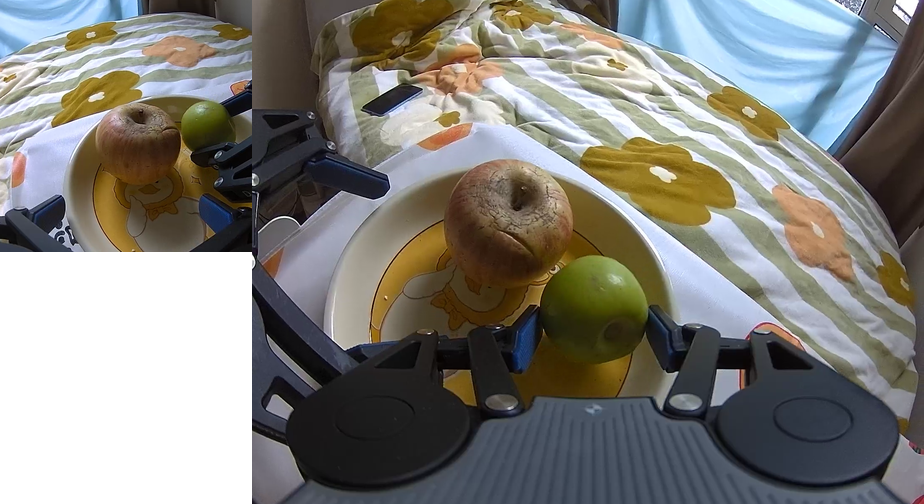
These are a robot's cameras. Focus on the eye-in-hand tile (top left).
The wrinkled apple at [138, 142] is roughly three inches across.
